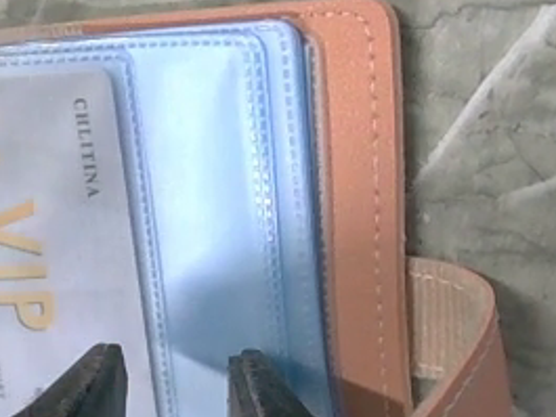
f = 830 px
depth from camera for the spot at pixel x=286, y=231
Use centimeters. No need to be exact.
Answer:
About 14 cm.
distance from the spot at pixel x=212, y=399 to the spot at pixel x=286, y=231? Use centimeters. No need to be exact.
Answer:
About 4 cm.
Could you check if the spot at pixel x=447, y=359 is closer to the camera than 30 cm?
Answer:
Yes.
